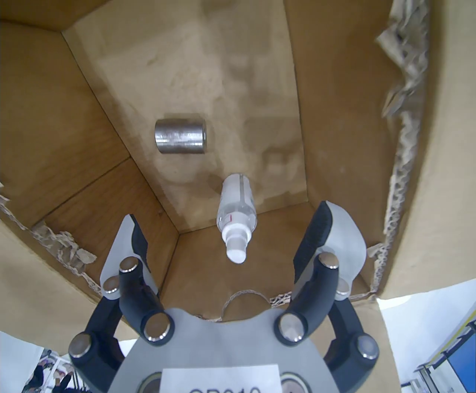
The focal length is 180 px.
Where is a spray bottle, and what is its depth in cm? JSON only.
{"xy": [237, 203], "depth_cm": 18.0}
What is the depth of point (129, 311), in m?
0.068
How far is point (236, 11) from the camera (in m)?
0.156
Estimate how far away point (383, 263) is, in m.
0.123
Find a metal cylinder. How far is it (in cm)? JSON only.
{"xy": [180, 136], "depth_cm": 19.1}
